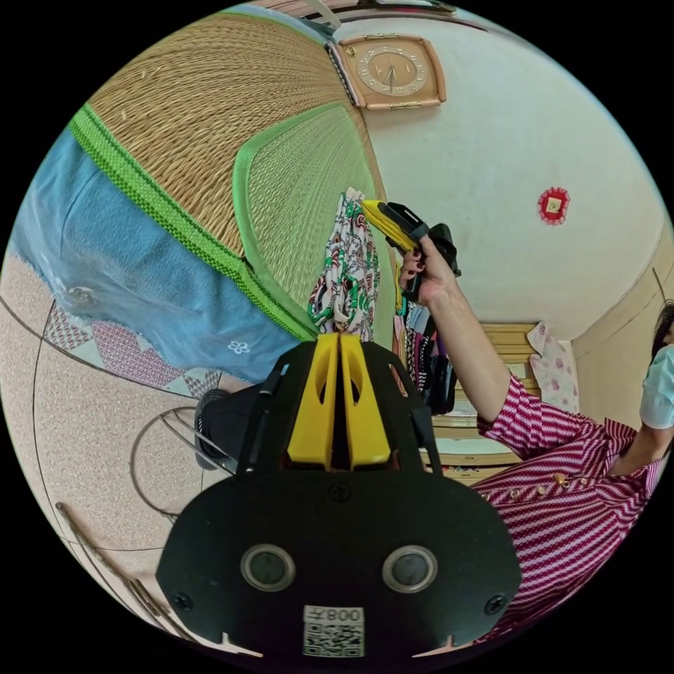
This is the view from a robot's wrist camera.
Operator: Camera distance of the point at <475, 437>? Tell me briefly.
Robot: Maybe 1662 mm.
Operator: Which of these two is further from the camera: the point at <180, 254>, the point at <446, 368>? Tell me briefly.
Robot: The point at <446, 368> lies farther out.
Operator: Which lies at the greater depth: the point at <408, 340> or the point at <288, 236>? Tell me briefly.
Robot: The farther one is the point at <408, 340>.
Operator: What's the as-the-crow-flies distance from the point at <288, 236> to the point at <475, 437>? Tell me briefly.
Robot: About 2380 mm, straight-line.
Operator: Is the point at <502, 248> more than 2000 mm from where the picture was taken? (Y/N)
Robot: N.
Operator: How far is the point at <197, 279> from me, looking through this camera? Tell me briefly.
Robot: The depth is 118 mm.
